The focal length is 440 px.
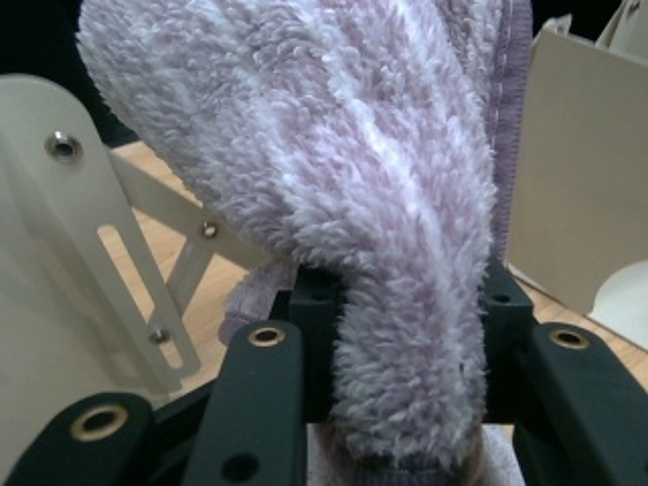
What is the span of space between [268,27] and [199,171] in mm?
29

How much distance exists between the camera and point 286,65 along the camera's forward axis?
0.081 meters

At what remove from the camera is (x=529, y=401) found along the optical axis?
69 mm

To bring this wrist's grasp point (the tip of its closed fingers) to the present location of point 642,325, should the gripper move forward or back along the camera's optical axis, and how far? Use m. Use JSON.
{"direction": "forward", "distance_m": 0.137}

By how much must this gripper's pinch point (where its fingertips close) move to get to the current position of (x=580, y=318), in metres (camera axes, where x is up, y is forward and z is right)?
(-0.038, 0.144, 0.139)

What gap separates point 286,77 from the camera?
8.1 centimetres

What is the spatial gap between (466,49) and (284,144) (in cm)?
4.1

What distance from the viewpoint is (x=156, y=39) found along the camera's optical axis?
8.3 cm

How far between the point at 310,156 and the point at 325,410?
0.045 m

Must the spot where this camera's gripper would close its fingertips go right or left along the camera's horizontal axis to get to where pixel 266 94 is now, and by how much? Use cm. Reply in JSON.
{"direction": "left", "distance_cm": 2.7}

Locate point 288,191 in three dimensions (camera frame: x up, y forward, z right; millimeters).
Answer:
(9, 78, -6)

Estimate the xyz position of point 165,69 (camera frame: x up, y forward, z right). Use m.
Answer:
(0.032, 0.084, -0.030)

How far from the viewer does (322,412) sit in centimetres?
7.9

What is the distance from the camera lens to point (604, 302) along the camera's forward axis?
0.263 m

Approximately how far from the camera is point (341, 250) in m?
0.076

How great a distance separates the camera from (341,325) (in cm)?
7.8

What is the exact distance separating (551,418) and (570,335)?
1.7 centimetres

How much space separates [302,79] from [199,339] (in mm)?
215

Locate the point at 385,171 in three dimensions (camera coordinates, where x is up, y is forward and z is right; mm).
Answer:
(13, 76, 11)

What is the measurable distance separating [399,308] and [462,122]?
0.036 metres

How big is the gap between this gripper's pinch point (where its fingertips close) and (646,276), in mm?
255

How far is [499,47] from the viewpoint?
85mm
